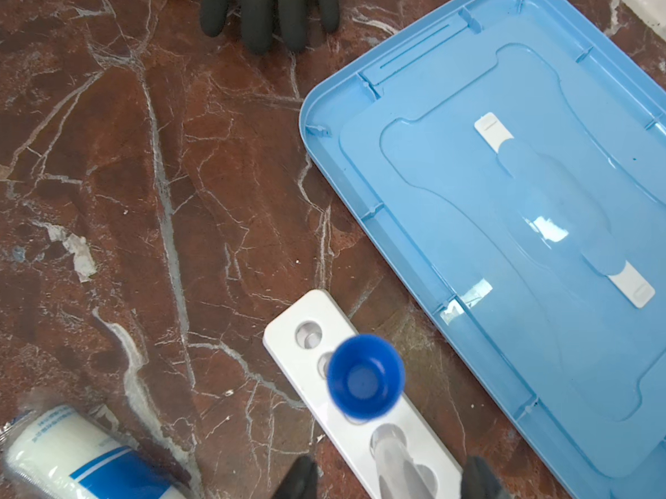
pixel (x=421, y=387) distance to camera: 9.0 inches.
pixel (x=323, y=306) distance to camera: 7.8 inches.
pixel (x=212, y=381) distance to camera: 9.4 inches.
